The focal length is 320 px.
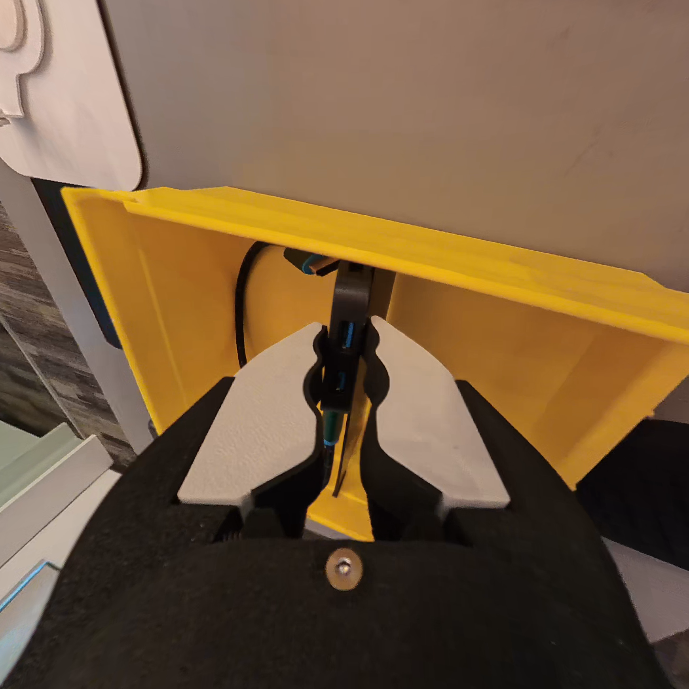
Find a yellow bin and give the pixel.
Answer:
(420, 253)

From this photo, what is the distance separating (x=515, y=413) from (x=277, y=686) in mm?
252

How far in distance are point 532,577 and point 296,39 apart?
0.782ft

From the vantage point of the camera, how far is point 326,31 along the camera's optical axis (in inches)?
6.42

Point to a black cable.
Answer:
(240, 315)

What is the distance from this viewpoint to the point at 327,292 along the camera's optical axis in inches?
9.70

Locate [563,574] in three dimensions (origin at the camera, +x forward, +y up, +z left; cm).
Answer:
(5.2, -3.8, -3.6)

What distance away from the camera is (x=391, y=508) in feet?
0.245

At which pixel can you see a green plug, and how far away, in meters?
(332, 426), 0.138 meters

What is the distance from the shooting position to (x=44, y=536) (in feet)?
8.004

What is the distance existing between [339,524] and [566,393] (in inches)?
7.31

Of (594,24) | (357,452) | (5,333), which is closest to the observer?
(594,24)

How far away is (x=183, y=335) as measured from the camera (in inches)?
9.28

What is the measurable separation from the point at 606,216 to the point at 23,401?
4.121 metres

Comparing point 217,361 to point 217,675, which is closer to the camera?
point 217,675

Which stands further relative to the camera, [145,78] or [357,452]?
[357,452]

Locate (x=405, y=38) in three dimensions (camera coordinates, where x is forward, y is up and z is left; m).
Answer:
(0.155, 0.148, -0.029)

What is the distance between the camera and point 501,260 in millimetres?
141

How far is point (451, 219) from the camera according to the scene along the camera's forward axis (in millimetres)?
191

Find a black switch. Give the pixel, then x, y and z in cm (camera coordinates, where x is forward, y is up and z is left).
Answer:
[340, 376], at (12.4, -1.3, 0.2)

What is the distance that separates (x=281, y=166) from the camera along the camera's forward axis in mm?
208
